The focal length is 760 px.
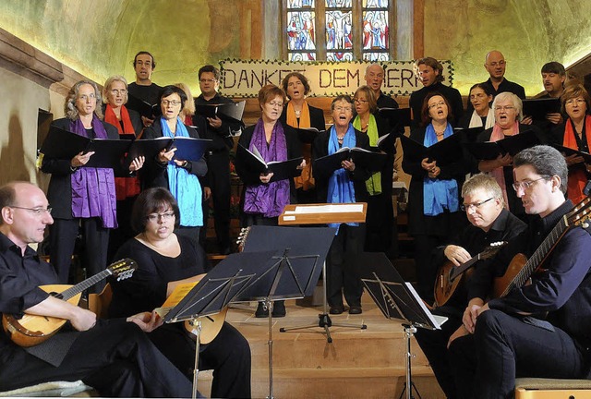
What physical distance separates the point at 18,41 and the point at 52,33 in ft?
4.17

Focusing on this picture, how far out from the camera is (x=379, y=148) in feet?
19.3

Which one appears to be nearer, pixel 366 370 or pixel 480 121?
pixel 366 370

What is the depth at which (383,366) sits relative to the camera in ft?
16.0

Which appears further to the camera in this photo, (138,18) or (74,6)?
(138,18)

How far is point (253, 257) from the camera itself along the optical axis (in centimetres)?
344

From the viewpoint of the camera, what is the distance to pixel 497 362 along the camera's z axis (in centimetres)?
322

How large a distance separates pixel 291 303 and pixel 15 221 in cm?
314

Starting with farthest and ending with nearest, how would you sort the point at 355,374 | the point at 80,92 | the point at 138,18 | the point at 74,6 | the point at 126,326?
the point at 138,18, the point at 74,6, the point at 80,92, the point at 355,374, the point at 126,326

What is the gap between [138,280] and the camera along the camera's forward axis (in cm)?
395

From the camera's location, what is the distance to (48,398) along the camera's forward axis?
3.24 m

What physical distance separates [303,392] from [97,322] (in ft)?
4.95

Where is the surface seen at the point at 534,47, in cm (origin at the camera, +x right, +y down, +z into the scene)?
(340, -216, 1079)

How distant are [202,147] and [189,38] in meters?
6.11

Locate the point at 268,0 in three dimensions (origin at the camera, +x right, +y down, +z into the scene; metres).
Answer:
(-0.41, -2.97, 11.29)

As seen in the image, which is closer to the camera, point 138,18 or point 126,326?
point 126,326

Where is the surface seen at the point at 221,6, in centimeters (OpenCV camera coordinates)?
(-110, -284, 1118)

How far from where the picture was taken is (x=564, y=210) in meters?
3.37

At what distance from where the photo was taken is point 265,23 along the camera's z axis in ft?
36.9

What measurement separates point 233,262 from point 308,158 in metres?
2.90

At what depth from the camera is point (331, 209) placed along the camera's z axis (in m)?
5.13

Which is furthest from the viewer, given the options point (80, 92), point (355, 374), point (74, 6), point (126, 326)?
point (74, 6)

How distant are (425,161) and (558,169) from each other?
7.65 ft
